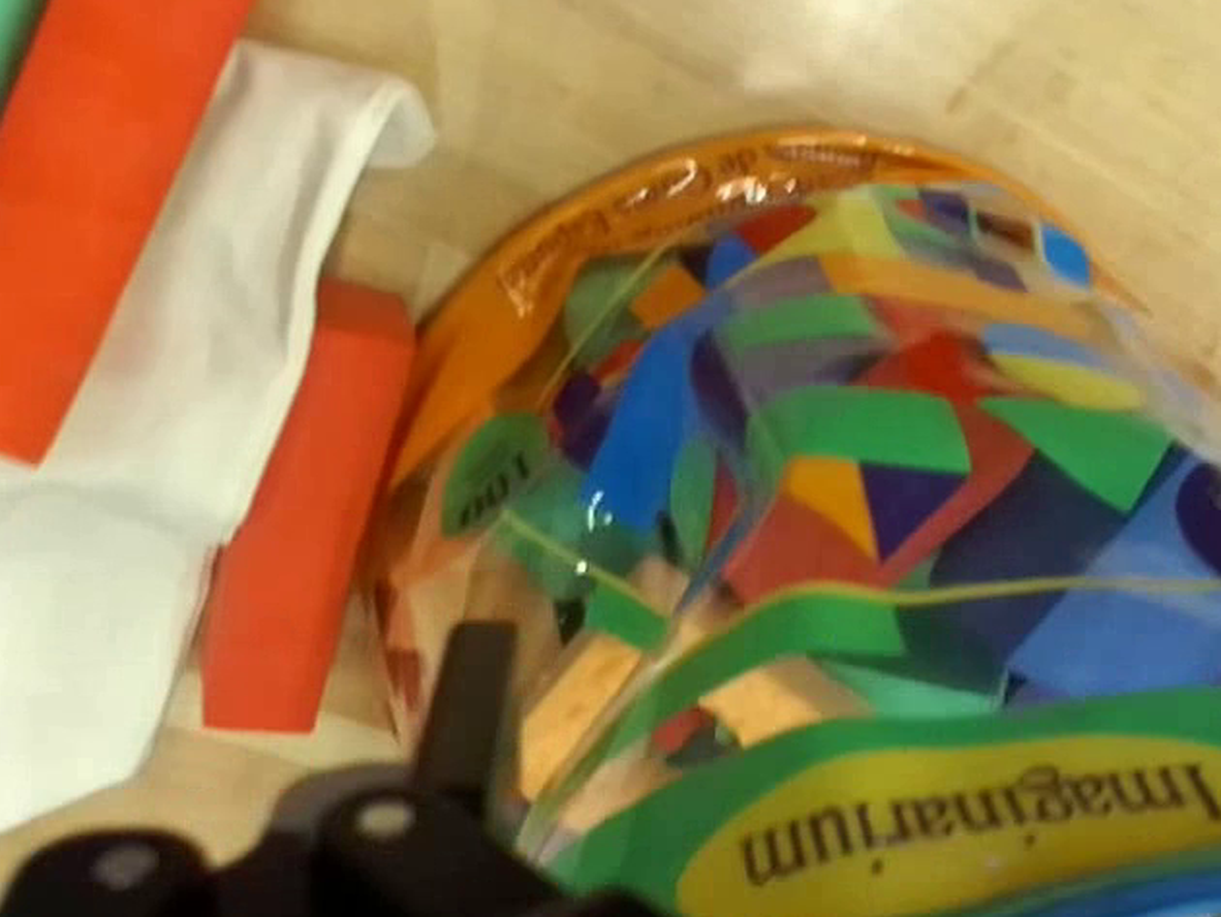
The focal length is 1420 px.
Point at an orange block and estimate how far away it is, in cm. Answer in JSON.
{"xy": [276, 600], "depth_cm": 43.0}
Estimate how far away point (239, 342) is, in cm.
38.0
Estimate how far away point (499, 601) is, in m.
0.34
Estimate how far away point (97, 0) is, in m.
0.30
